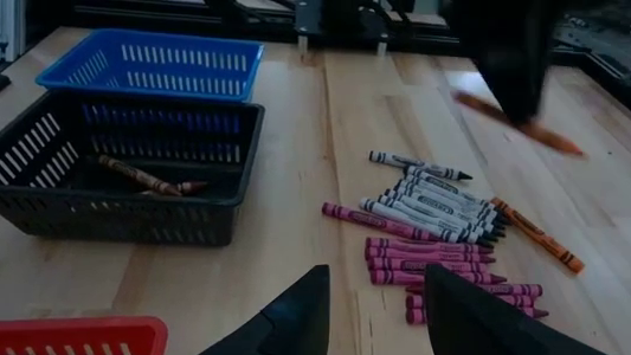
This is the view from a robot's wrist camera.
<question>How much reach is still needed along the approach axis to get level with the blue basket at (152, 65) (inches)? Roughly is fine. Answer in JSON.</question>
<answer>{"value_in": 12}</answer>
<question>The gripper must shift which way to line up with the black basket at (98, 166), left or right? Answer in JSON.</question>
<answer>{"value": "left"}</answer>
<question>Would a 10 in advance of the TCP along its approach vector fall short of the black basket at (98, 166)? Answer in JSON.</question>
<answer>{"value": false}</answer>
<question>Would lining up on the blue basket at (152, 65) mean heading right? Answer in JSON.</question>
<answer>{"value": false}</answer>
